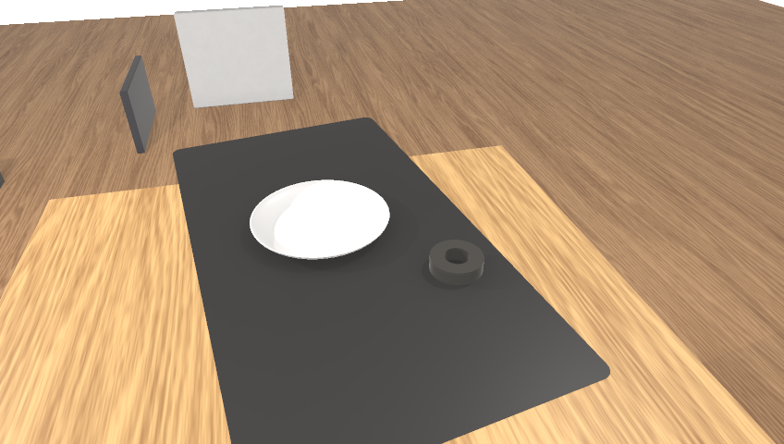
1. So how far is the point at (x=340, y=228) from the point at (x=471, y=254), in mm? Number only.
191
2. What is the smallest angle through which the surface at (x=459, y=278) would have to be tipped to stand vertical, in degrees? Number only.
0
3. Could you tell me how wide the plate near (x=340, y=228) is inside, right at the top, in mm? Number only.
188
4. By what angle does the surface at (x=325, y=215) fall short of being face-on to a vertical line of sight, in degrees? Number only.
0
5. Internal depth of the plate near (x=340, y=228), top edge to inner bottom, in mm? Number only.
16
